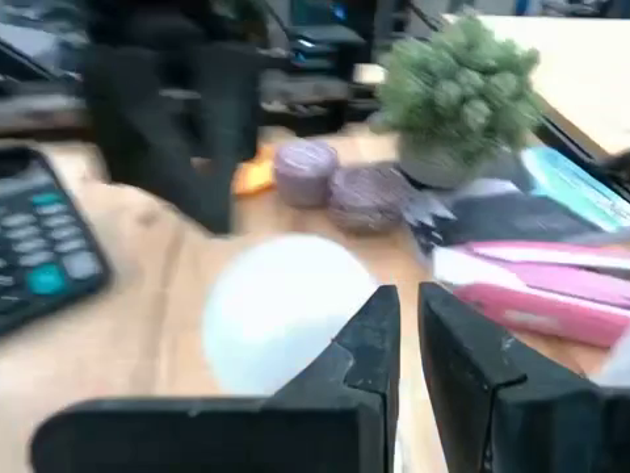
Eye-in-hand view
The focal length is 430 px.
What's the actual width across the little green plant? Tell me briefly.
Roughly 13.4 cm.
Could you estimate how far the little green plant is from the camera? Tell me briefly.
Approximately 31.5 cm.
What is the distance between the pink stapler at pixel [547, 288] and the little green plant at pixel [454, 91], measured point to point? Tell me briefly.
About 15.6 cm.
